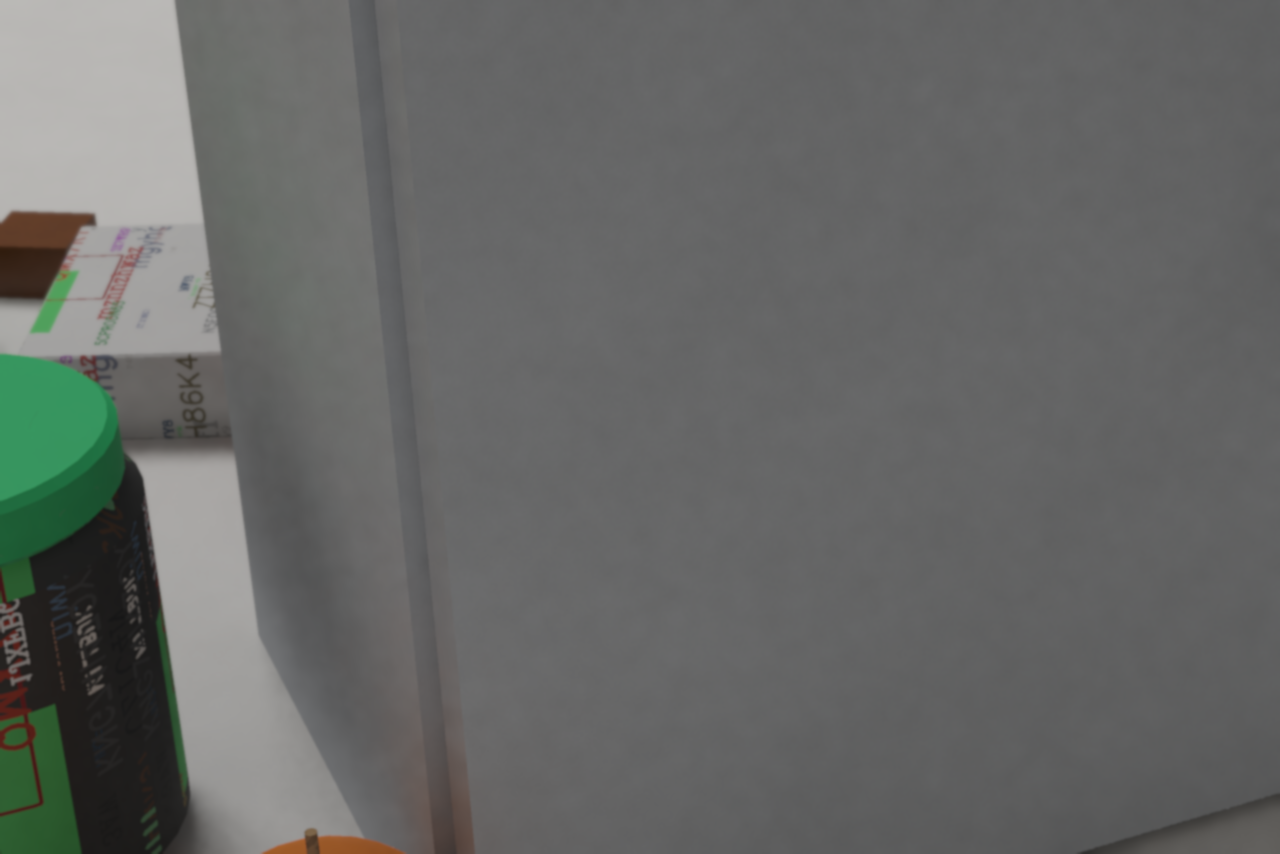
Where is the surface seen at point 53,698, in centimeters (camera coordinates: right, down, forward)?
(-12.3, 5.7, 57.6)

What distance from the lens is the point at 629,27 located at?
478 mm

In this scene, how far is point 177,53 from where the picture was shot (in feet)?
3.564

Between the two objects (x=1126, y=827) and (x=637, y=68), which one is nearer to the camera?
(x=637, y=68)

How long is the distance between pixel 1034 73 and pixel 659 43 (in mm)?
77

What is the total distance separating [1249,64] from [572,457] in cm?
15.2

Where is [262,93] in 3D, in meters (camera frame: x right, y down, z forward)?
(-0.076, -0.067, 0.556)

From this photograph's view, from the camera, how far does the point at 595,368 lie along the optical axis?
505 mm

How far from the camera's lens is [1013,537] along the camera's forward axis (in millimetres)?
560

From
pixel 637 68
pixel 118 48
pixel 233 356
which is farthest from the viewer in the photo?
pixel 118 48

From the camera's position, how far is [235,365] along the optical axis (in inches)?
25.68

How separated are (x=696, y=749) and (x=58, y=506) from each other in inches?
5.52

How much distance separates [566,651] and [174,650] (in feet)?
0.660

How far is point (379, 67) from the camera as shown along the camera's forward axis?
1.572 feet

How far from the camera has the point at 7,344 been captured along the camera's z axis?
0.863 meters

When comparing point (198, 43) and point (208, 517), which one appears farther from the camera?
point (208, 517)

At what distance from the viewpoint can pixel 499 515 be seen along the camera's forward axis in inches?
20.13

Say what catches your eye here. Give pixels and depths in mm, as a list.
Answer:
- block [36, 250]: 882 mm
